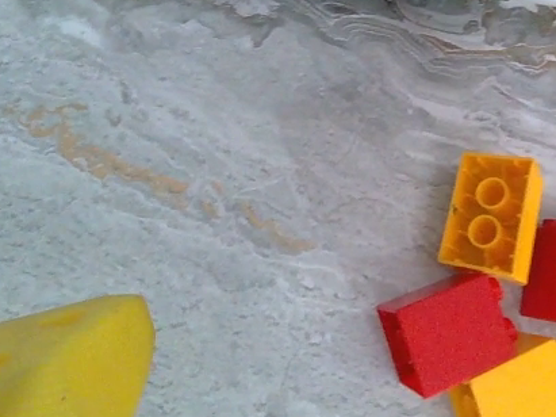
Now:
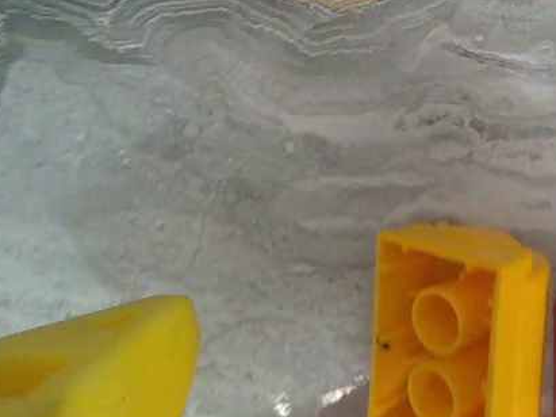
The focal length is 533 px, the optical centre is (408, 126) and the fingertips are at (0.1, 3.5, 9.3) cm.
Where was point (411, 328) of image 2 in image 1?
[475, 198]
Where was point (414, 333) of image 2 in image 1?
[476, 201]
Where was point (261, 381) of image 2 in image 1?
[365, 236]
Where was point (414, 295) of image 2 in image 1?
[479, 182]
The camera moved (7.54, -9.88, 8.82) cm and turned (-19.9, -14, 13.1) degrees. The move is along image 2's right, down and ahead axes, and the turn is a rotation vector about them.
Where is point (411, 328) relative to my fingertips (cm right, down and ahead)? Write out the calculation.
Match in image 1: (475, 198)
Lens distortion: small
Corrected for the turn = (475, 198) rotated by (19.9, 14, -13.1) degrees = (611, -25)
Parallax in y = -25 - 328 = -353 px
Pixels from centre = -25 - 126 = -151 px
Depth = (focal length * move down - pixels from centre * move ahead) / parallax = (533 * (-9.88) - (-151) * 8.82) / (-353) = (-5266.04 - (-1331.82)) / (-353) = -3934.22 / (-353) = 11.1 cm
Right of the camera = (x - centre x) * depth / focal length = (411 - 408) * 11.1 / 533 = 0.1 cm
Down from the camera = (y - centre y) * depth / focal length = (328 - 126) * 11.1 / 533 = 4.2 cm
Offset = (right, down, depth) - fingertips = (0.1, 4.2, 11.1) - (0.1, 3.5, 9.3) = (0.0, 0.7, 1.8) cm
Between the fingers? maybe
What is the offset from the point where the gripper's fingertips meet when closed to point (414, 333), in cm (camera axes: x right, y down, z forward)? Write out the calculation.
Match in image 1: (476, 201)
Lens distortion: small
Corrected for the turn = (476, 201) rotated by (19.9, 14, -13.1) degrees = (613, -22)
Parallax in y = -22 - 333 = -355 px
Pixels from centre = -22 - 126 = -148 px
Depth = (focal length * move down - pixels from centre * move ahead) / parallax = (533 * (-9.88) - (-148) * 8.82) / (-355) = (-5266.04 - (-1305.36)) / (-355) = -3960.68 / (-355) = 11.2 cm
Right of the camera = (x - centre x) * depth / focal length = (414 - 408) * 11.2 / 533 = 0.1 cm
Down from the camera = (y - centre y) * depth / focal length = (333 - 126) * 11.2 / 533 = 4.3 cm
Offset = (right, down, depth) - fingertips = (0.1, 4.3, 11.2) - (0.1, 3.5, 9.3) = (0.0, 0.8, 1.9) cm
Between the fingers? maybe
